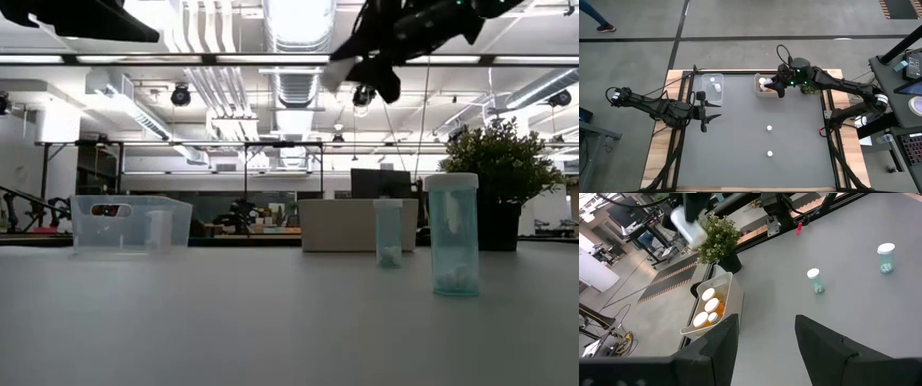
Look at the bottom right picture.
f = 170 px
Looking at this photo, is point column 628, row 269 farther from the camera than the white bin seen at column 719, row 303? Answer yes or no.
Yes.
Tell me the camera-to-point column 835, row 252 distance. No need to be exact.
Approximately 47 cm.
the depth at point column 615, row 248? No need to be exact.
Approximately 494 cm.
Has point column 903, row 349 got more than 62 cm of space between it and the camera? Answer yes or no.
No.
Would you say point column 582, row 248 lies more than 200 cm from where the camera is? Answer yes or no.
Yes.
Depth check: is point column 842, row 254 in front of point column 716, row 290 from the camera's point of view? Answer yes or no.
Yes.
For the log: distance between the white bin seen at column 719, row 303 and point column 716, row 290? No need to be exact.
Approximately 10 cm.
